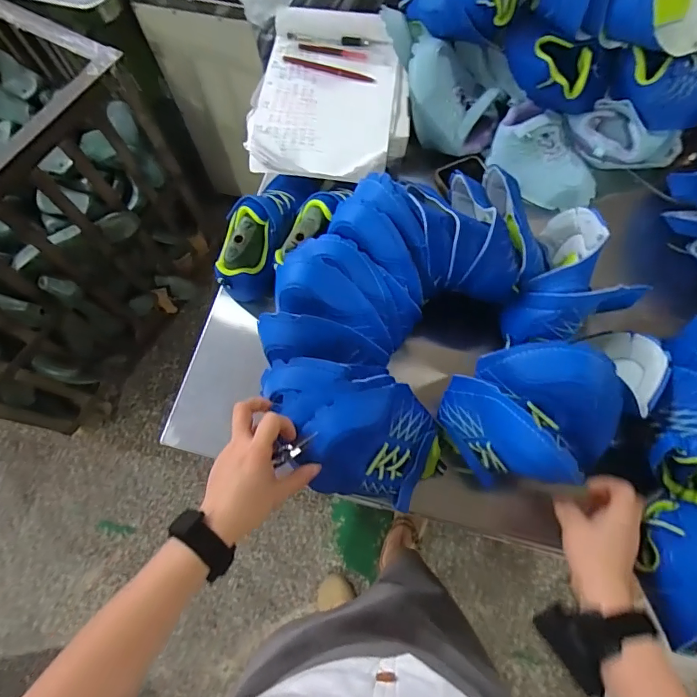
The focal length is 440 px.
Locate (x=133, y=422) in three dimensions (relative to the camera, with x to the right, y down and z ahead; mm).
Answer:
(-687, 237, 1404)

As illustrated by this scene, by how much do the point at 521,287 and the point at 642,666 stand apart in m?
0.368

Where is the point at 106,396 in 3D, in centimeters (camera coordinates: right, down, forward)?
(-76.4, 15.2, 138.5)

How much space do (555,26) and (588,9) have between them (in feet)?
0.136

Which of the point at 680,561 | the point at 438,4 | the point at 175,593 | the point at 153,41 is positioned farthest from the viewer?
the point at 153,41

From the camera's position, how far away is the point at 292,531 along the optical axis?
124.6 cm

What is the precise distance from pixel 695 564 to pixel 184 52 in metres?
1.342

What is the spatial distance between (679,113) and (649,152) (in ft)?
0.186

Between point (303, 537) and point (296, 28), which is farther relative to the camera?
point (303, 537)

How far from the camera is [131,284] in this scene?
3.606 feet

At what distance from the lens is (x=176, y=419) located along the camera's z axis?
58.3 centimetres

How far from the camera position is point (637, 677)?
32.9cm

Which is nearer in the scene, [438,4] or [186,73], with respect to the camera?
[438,4]

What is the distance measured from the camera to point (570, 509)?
1.405ft

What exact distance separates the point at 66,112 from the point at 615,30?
0.848m

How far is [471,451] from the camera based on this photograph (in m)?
0.494

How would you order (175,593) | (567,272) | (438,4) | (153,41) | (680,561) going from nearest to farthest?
(175,593) → (680,561) → (567,272) → (438,4) → (153,41)

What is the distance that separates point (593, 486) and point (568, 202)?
43.5cm

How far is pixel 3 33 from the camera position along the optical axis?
3.003 feet

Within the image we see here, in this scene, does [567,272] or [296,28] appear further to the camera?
[296,28]

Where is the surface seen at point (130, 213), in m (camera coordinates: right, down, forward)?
(-0.478, -0.296, 0.965)

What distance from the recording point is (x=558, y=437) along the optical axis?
0.460 metres

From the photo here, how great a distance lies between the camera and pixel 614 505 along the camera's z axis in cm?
41.5
